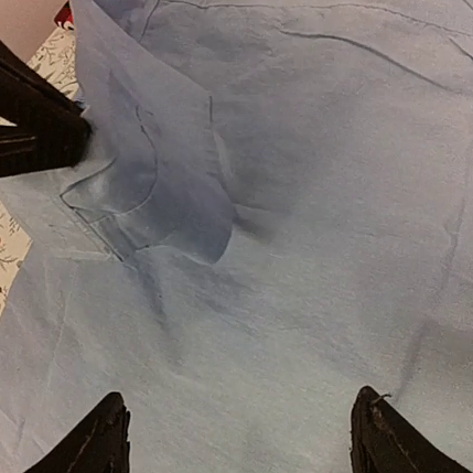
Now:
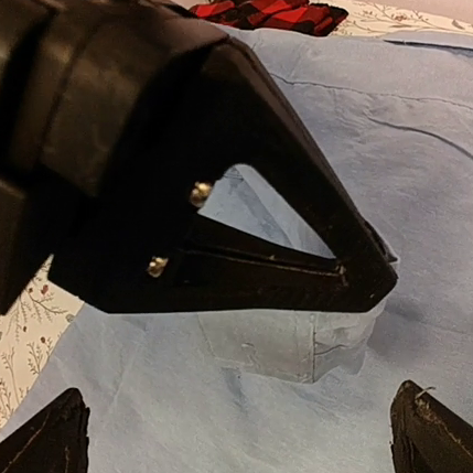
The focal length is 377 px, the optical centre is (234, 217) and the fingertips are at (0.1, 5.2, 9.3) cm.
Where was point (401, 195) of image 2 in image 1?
[309, 101]
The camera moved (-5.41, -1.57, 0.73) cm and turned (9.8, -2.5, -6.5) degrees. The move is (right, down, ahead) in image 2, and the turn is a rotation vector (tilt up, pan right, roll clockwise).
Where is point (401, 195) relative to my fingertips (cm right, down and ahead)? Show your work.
In image 1: (309, 101)
Lens distortion: too large to triangulate
Depth by eye ≈ 27.8 cm
Right of the camera ≈ 13.2 cm
Down from the camera ≈ -1.7 cm
From the fingertips = (right, down, depth) − fingertips = (13.2, -1.7, 27.8) − (0.1, 5.2, 9.3) = (13.1, -6.9, 18.5) cm
Between the fingers? no
